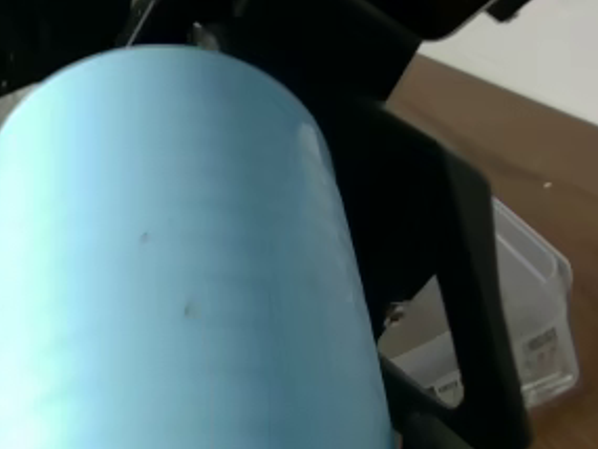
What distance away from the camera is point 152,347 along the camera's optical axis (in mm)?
80

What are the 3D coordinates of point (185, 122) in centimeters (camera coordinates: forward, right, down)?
(10.3, -1.8, -1.6)

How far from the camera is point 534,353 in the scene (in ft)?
1.416

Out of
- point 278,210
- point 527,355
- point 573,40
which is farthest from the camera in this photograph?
point 573,40

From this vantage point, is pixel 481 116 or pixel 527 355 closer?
pixel 527 355

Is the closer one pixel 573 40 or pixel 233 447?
pixel 233 447

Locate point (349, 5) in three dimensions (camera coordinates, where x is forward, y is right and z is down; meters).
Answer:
(0.165, 0.011, -0.052)

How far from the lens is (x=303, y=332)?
8.8cm

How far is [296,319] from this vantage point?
89 mm

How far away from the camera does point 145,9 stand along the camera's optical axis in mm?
160

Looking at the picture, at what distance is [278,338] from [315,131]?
0.049m

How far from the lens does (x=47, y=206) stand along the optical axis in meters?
0.095

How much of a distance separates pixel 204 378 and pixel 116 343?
12 mm

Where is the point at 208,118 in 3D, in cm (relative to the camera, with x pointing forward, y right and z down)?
(10.5, -1.4, -1.6)

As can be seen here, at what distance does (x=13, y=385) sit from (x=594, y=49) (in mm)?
618

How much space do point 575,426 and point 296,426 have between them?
16.23 inches

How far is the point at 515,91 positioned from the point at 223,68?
715 millimetres

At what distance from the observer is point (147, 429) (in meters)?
0.074

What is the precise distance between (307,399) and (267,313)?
1.2 centimetres

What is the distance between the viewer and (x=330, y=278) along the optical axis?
9.9 centimetres

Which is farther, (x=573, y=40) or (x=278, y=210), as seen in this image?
(x=573, y=40)

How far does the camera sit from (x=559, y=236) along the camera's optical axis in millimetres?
578

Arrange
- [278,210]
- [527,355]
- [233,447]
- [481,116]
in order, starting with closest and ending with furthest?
[233,447], [278,210], [527,355], [481,116]
